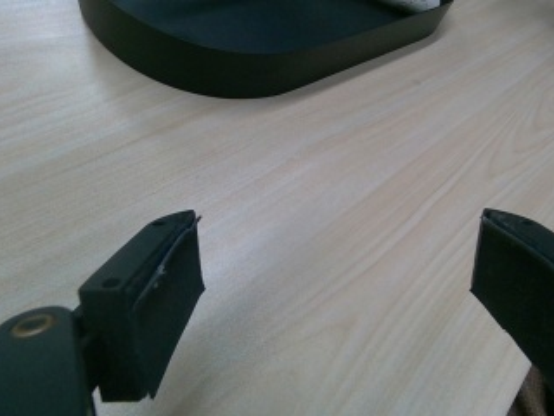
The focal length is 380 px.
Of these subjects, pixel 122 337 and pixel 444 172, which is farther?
pixel 444 172

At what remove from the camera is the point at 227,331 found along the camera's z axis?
0.451ft

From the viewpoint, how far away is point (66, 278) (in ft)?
0.44

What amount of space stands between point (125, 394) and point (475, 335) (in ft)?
0.49

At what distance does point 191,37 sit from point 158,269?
180 millimetres

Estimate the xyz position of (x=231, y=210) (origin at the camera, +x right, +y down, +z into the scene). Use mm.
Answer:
(-20, 1, 165)

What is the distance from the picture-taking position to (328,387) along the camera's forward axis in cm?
13.5

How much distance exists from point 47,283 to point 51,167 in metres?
0.05

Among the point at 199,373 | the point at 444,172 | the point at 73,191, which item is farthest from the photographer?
the point at 444,172

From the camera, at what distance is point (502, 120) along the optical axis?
25.6cm

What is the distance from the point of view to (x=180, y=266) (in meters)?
0.09

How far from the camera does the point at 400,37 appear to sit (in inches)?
10.04

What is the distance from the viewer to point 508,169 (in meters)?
0.23

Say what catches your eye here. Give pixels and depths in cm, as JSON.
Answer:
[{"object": "tray", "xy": [238, 73], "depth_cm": 18.6}]

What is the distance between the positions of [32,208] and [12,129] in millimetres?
40

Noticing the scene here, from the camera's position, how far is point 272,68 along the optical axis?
0.624 ft

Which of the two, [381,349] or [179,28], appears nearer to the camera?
[381,349]

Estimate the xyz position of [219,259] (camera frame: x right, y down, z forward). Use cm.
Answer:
(-2.3, 2.0, 15.2)
